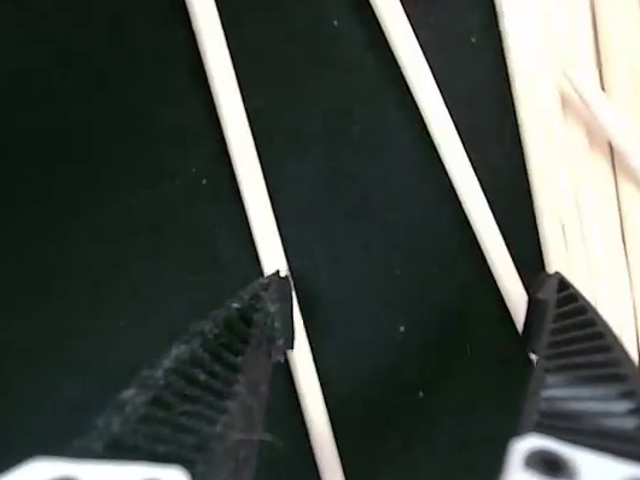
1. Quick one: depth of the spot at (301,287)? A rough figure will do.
5 in
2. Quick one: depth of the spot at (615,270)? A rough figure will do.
6 in
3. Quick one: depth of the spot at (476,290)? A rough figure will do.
6 in
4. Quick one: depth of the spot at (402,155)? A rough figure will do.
5 in
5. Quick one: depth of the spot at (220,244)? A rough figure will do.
5 in
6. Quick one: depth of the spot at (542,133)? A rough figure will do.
5 in
